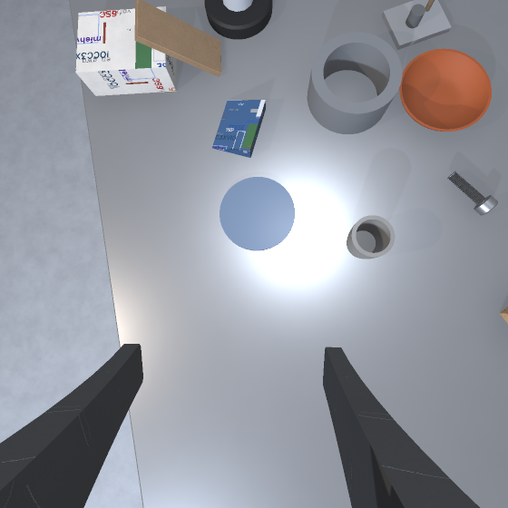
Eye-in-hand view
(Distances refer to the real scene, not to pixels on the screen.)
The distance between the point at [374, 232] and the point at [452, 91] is 8.4 inches.
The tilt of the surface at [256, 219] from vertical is 90 deg.
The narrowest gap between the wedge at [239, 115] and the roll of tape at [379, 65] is 2.2 inches.
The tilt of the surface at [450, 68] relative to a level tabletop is 40 deg.
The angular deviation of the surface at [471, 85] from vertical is 49 deg.
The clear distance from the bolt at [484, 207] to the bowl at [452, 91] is 1.8 inches.
